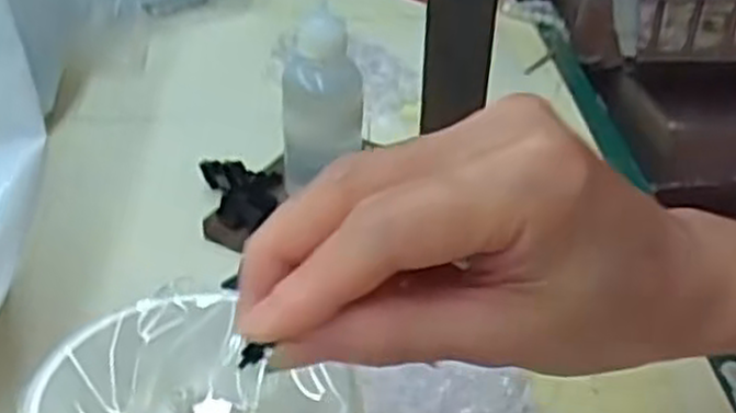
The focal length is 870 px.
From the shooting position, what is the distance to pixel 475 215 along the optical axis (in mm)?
192

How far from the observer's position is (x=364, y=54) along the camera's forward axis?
536 millimetres

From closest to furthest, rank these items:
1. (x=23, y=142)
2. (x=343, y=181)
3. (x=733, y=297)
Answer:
(x=343, y=181)
(x=733, y=297)
(x=23, y=142)

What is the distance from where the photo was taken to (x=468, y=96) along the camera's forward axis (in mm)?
338

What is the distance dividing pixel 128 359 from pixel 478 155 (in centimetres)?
11.5

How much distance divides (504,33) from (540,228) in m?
0.431

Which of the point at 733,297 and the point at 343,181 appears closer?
the point at 343,181

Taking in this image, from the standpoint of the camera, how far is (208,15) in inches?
23.30

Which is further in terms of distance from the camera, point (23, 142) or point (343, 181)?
point (23, 142)

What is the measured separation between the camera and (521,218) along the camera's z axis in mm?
191

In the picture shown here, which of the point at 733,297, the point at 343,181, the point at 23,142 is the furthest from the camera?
the point at 23,142

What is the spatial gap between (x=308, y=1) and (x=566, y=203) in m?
0.468

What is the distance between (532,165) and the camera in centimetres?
19.1

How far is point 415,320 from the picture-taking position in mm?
208

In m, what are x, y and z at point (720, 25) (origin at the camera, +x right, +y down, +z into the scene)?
(0.256, -0.130, 0.642)

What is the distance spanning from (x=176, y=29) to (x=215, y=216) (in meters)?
0.224

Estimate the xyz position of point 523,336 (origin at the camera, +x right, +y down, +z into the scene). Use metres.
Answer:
(0.038, 0.032, 0.209)

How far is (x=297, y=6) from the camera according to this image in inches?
24.33

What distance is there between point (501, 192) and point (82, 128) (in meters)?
0.340

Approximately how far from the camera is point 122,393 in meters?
0.232

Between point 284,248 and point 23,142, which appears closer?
point 284,248

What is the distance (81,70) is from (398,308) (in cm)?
36.4

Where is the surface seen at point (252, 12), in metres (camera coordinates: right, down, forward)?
(-0.077, -0.128, 0.600)
